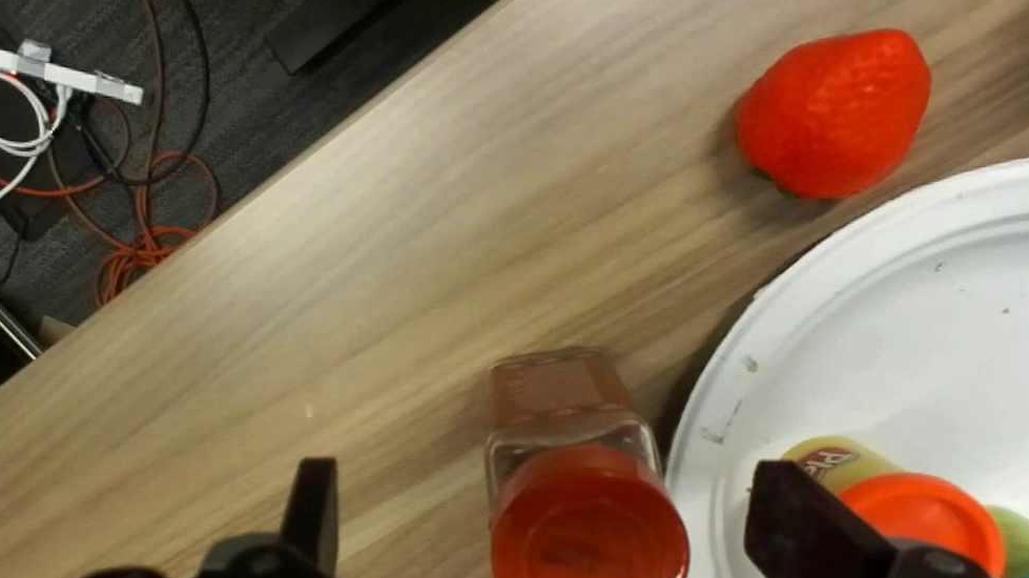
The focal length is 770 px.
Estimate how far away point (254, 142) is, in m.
1.31
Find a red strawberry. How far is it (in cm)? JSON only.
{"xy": [834, 105], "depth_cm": 19.8}
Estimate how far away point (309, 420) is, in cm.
28.3
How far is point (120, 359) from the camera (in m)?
0.28
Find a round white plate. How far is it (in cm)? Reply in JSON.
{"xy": [894, 350], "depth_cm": 25.2}
